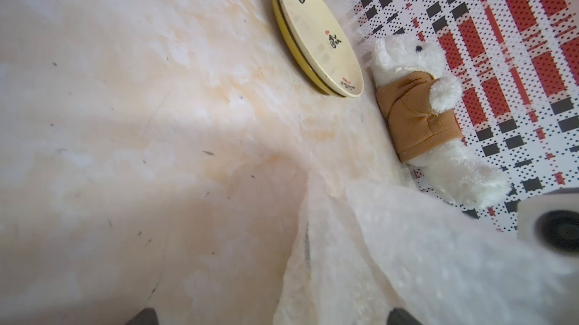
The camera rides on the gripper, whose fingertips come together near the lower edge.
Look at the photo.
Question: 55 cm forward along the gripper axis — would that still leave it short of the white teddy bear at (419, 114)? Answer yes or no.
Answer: no

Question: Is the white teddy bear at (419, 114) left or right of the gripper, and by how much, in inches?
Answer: 9.3 in to the right to line up with the white teddy bear at (419, 114).

